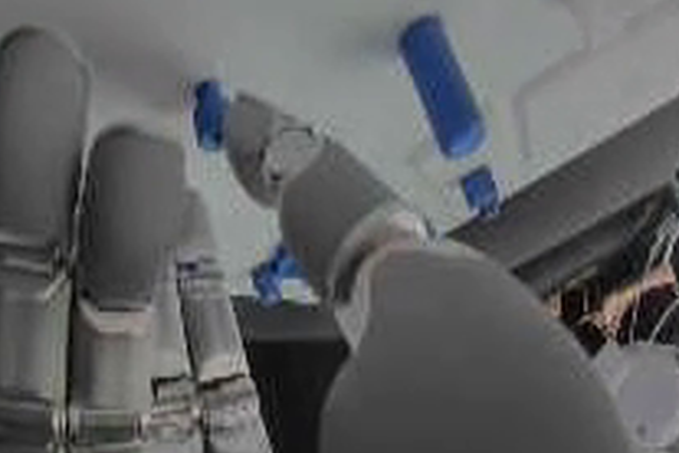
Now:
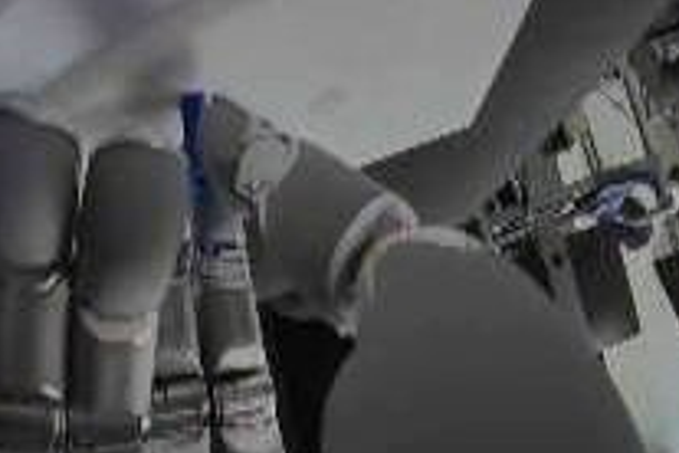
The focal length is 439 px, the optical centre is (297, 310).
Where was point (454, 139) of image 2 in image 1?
[668, 109]
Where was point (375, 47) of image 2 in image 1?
[657, 55]
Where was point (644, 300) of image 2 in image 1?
out of view
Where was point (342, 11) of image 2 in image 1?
[651, 41]
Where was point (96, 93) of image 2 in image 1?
[549, 89]
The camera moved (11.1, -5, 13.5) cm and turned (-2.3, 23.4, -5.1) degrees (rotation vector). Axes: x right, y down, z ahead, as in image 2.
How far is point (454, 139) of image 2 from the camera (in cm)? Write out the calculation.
In image 1: (668, 109)
Lens distortion: too large to triangulate
Depth by eye ≈ 27.0 cm
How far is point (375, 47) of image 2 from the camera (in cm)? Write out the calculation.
In image 1: (657, 55)
Lens distortion: too large to triangulate
Depth by eye ≈ 13.8 cm
